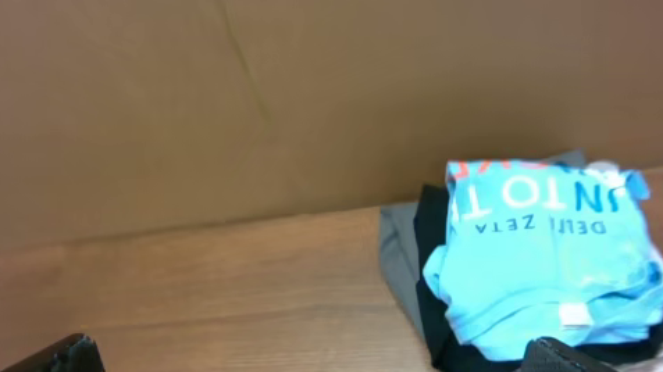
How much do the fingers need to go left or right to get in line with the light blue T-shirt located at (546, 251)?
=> 23.4 centimeters right
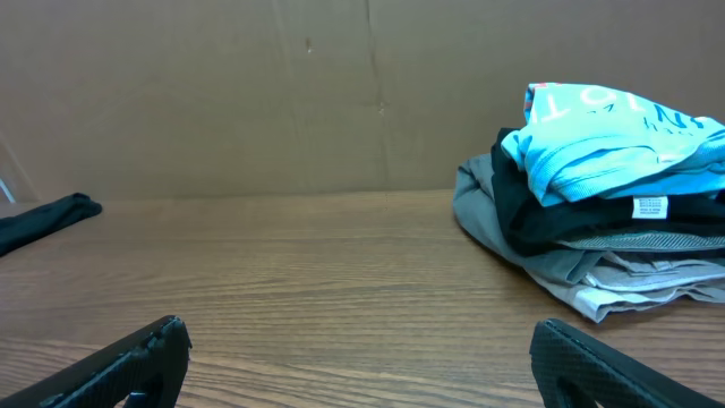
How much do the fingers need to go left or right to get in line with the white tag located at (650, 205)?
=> 23.8 centimeters right
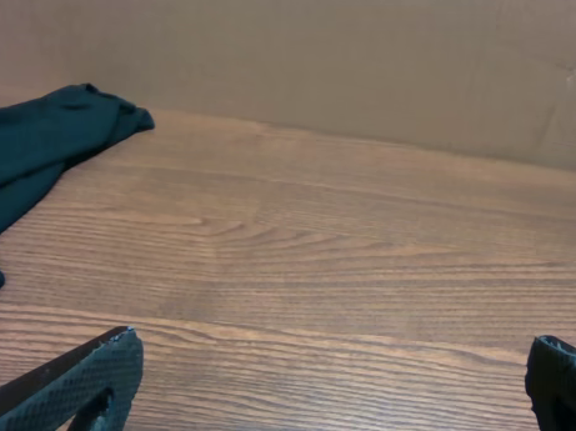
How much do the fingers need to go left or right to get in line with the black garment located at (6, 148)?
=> 31.3 centimeters left
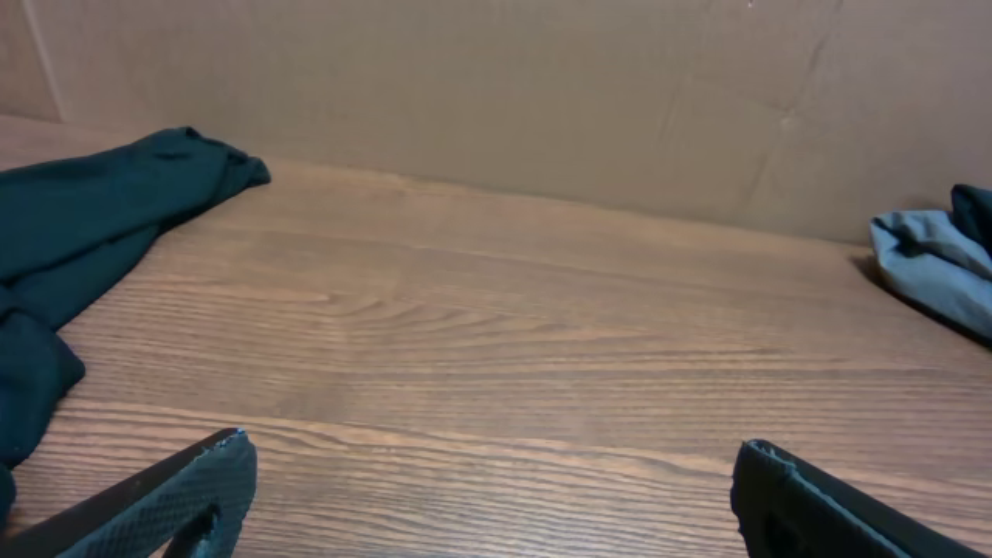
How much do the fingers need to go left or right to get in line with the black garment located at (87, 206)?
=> 31.2 centimeters left
